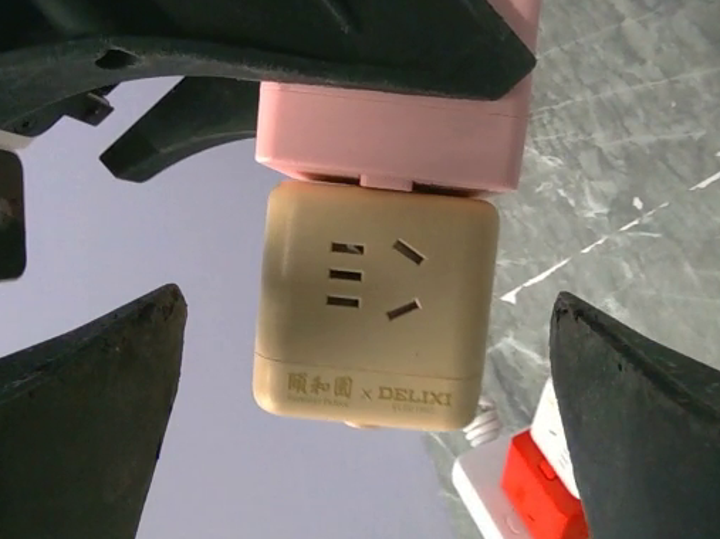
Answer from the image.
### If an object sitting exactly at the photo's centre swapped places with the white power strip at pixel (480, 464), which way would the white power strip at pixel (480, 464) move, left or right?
left

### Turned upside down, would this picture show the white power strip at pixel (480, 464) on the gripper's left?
yes

